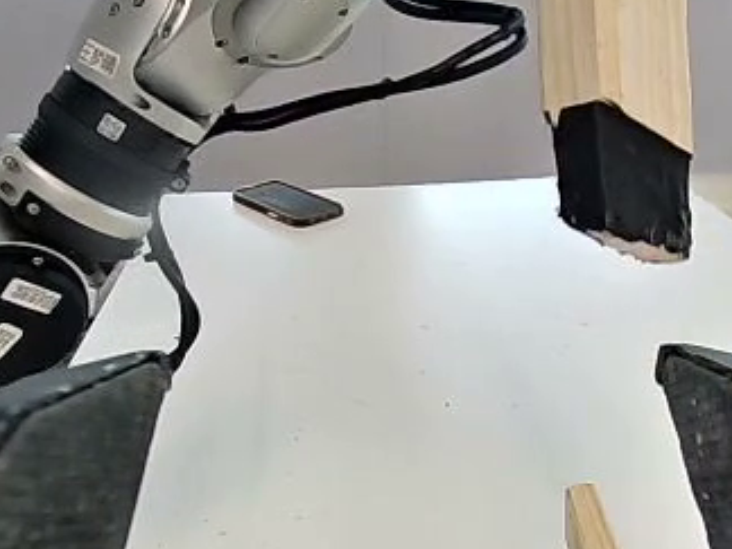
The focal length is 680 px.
> Which has the lower depth value, point (64,498) or point (82,105)?
Point (64,498).
> Which has the lower depth value, point (344,509) or point (712,446)?
Point (712,446).
> Which has the lower depth value, point (46,419) or point (195,39)?
Point (46,419).
